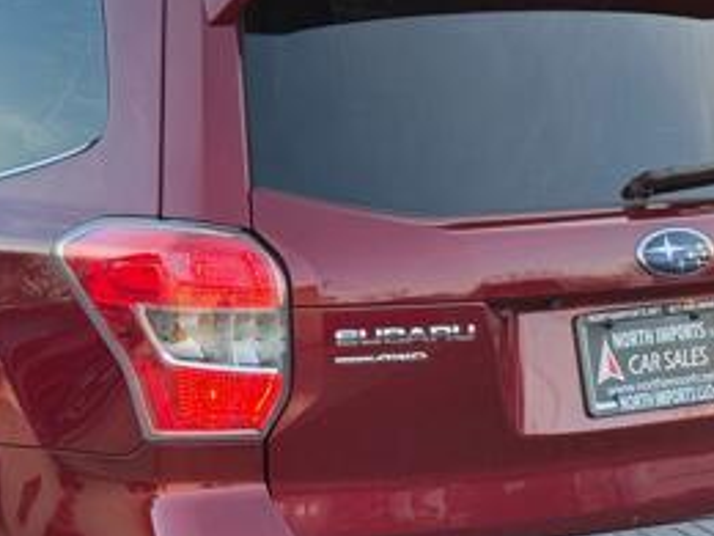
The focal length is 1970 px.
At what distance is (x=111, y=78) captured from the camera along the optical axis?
126 inches

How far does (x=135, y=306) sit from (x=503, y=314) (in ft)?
1.91

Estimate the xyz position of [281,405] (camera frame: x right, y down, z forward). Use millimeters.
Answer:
(-114, 207, 2969)

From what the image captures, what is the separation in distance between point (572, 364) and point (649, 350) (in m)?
0.16

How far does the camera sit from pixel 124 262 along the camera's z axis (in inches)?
119

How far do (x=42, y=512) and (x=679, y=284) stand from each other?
1109 millimetres

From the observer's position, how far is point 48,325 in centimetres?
310

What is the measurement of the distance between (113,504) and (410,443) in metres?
0.47

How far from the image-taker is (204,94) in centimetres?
307

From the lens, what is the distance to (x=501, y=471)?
3120mm

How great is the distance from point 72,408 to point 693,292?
41.4 inches

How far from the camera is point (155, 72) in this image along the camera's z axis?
3.12 meters

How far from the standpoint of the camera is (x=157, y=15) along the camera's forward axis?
3.17m

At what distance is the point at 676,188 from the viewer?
340 centimetres

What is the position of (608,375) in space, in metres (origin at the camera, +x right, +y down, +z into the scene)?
(0.41, 0.17, 3.23)

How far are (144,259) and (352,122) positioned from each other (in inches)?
16.2

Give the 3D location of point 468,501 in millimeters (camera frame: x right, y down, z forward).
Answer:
(173, 365, 3098)

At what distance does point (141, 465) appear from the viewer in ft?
9.75
